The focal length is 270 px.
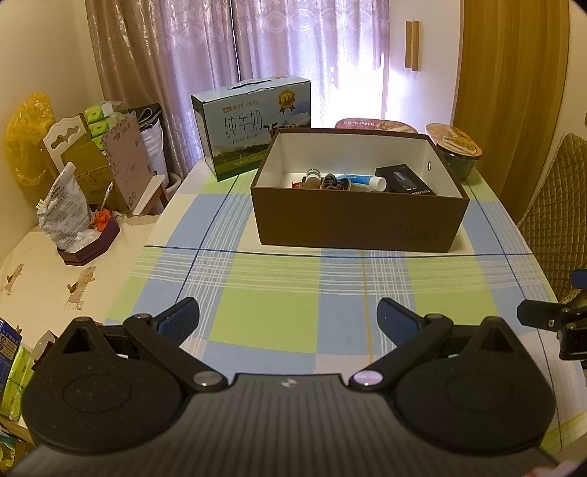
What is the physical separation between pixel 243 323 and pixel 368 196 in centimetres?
24.0

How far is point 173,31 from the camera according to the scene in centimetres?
107.2

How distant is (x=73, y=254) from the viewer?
781mm

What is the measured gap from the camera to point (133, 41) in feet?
3.58

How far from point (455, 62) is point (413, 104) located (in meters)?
0.44

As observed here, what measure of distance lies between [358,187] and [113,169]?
0.94 meters

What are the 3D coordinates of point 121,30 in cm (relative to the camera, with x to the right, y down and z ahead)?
(-101.7, -122.1, 103.1)

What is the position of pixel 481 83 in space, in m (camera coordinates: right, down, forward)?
(0.533, -0.428, 0.545)

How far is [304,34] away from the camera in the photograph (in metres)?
1.11

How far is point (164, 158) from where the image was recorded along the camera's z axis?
1.36 metres

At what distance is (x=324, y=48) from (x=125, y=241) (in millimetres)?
1274

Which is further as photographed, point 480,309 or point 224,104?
point 224,104

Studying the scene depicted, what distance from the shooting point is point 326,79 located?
4.130ft

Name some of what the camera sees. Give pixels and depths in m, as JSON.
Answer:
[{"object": "carry handle", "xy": [249, 83], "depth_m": 0.573}]

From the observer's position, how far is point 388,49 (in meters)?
1.10

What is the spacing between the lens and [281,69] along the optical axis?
1.25 m

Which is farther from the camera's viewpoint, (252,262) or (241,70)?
(241,70)

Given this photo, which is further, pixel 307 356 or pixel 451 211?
pixel 451 211
